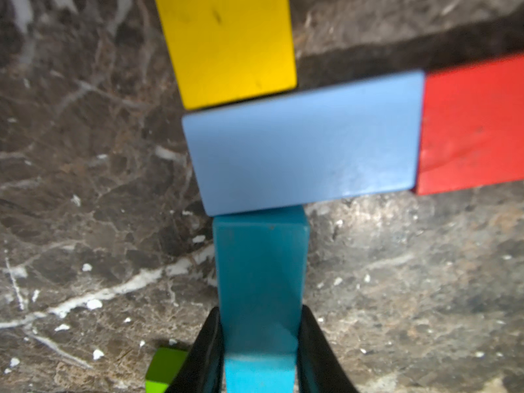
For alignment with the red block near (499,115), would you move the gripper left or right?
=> The red block near (499,115)? right.
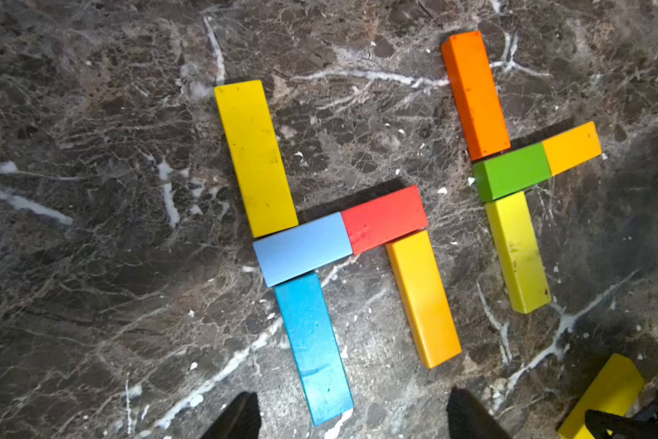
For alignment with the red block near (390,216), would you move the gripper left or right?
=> The red block near (390,216)? right.
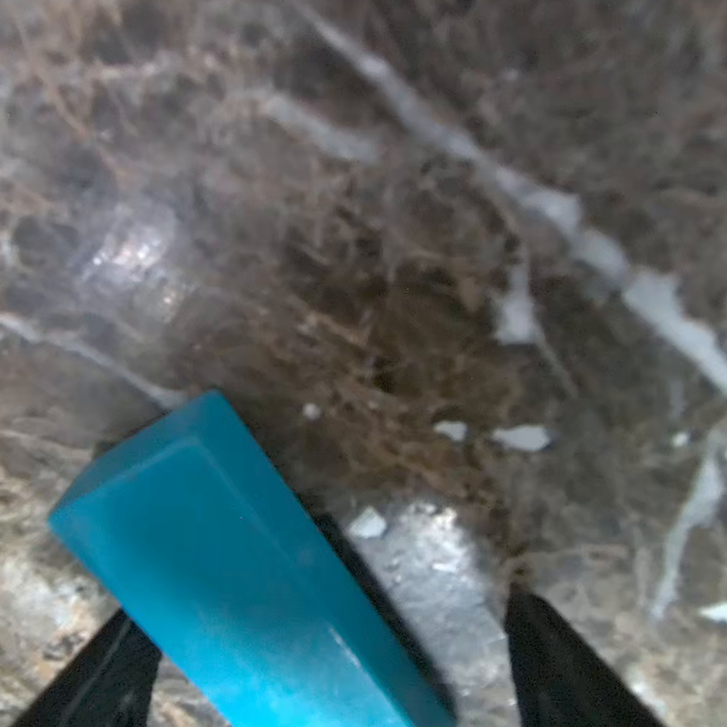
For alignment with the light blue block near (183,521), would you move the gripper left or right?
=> The light blue block near (183,521)? left.
